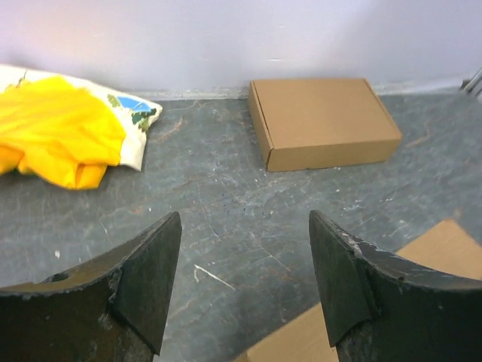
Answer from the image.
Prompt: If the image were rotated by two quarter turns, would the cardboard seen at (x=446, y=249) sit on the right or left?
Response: left

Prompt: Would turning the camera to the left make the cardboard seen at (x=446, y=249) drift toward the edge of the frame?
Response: yes

